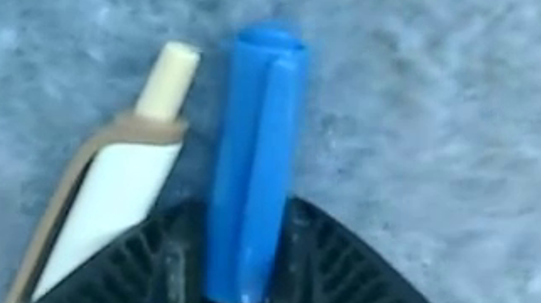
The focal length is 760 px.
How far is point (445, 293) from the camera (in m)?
0.122
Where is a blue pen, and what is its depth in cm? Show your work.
Position in the image: (267, 83)
Endpoints: (205, 251), (273, 261)
Size in pixels = sqrt((273 - 205)**2 + (261 - 251)**2) = 69 px
Physical size ~ 1.0 cm
Depth = focal length * physical size / size in pixels = 760 * 1.0 / 69 = 11.0 cm
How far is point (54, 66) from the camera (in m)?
0.114
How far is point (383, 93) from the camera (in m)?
0.114
